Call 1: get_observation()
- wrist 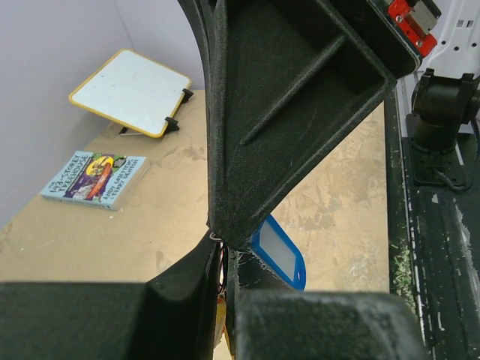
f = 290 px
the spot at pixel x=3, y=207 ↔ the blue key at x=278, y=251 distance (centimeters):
67.6
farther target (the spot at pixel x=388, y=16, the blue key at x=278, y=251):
blue key at x=278, y=251
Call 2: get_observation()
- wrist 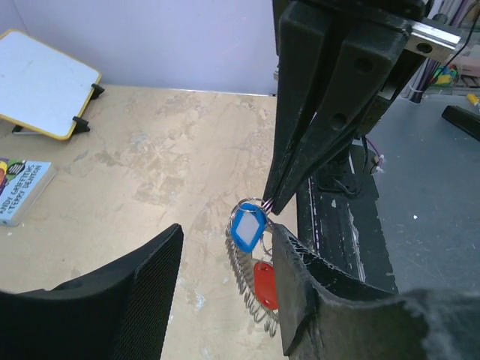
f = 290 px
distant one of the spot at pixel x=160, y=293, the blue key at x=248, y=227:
blue key at x=248, y=227
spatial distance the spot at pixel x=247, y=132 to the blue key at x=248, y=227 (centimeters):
50.5
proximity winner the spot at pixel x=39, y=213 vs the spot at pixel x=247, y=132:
spot at pixel x=39, y=213
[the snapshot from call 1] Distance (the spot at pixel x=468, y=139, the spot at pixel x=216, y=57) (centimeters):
58.8
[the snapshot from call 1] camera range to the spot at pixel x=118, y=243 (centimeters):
49.6
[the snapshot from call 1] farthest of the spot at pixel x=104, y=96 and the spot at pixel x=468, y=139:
spot at pixel x=104, y=96
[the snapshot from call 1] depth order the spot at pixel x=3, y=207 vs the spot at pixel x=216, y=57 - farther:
spot at pixel x=3, y=207
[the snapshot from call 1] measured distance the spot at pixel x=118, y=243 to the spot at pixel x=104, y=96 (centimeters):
36.6
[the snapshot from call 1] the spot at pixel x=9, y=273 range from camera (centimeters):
49.2
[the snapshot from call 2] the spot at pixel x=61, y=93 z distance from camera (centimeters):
66.2
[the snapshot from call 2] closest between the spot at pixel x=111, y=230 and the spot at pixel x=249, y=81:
spot at pixel x=111, y=230
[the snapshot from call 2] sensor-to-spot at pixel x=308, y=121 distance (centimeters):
15.9
